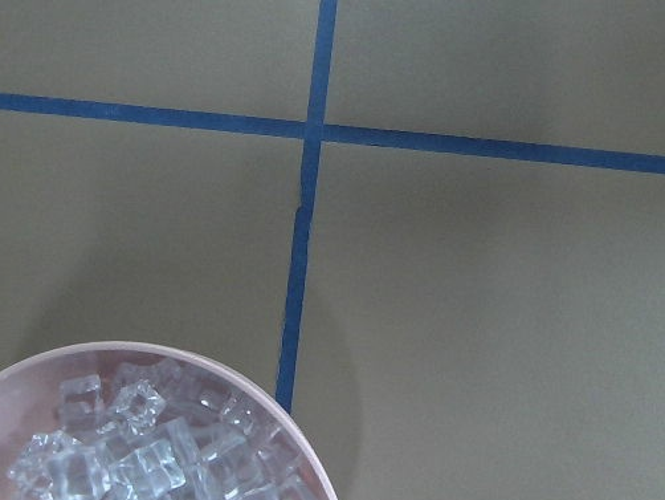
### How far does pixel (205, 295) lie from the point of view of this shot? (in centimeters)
35.6 cm

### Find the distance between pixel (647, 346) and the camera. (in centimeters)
35.2 cm

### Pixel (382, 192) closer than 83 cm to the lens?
Yes

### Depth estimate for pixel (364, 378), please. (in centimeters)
35.4 cm

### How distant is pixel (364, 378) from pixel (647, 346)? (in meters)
0.159 m

